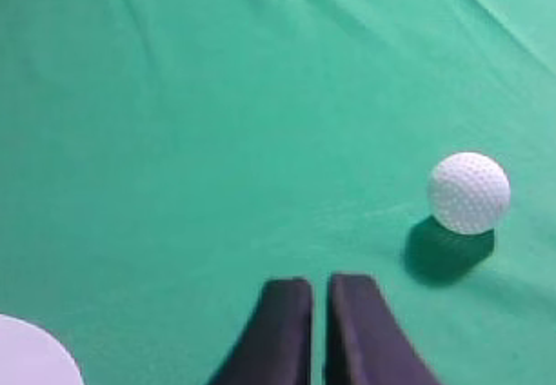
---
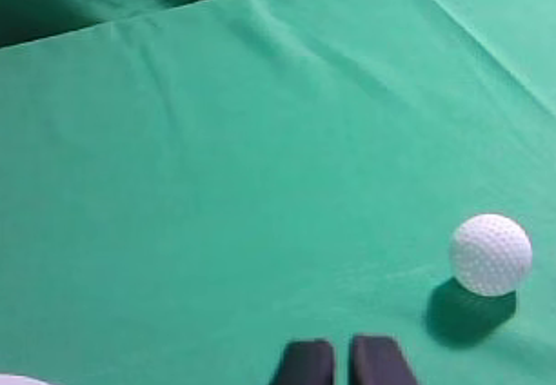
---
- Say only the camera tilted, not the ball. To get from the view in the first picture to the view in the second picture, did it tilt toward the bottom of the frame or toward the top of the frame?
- Toward the top of the frame
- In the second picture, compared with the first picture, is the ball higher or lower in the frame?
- Lower
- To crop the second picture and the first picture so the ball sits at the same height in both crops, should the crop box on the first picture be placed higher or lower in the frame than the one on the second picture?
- Higher
